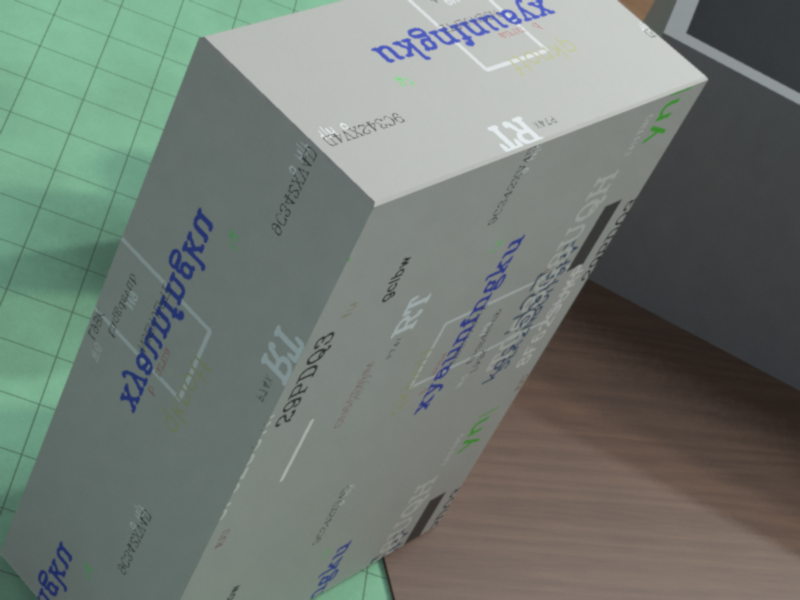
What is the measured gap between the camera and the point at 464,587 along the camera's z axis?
0.66 metres

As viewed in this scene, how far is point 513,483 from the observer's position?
708 millimetres

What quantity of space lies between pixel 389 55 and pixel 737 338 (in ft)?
1.18

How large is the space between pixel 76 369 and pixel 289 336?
0.297ft

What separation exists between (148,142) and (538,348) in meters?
0.23

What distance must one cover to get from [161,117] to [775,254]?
25.9 cm

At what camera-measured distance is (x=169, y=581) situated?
1.776 feet

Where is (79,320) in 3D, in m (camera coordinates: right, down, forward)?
(-0.115, 0.007, 0.686)

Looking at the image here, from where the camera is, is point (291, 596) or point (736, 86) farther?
point (736, 86)

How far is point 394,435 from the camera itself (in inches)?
22.56

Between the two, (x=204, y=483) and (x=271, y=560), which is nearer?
(x=204, y=483)

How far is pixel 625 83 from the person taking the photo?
0.53 metres

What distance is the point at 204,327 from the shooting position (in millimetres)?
499

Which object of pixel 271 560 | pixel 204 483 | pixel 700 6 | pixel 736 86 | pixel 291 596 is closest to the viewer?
pixel 204 483

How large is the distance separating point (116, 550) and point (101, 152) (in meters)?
0.25

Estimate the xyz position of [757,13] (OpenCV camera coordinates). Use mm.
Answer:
(175, -140, 936)

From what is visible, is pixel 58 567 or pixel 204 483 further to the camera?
pixel 58 567

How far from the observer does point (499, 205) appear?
50.2cm

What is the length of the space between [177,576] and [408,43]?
16.3cm

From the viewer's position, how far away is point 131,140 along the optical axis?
2.530 ft

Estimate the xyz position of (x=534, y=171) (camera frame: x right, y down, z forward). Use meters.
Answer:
(0.035, -0.034, 0.503)

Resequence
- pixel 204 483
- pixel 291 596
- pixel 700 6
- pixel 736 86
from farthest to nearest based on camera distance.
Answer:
pixel 700 6
pixel 736 86
pixel 291 596
pixel 204 483

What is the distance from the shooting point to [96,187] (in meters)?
0.74
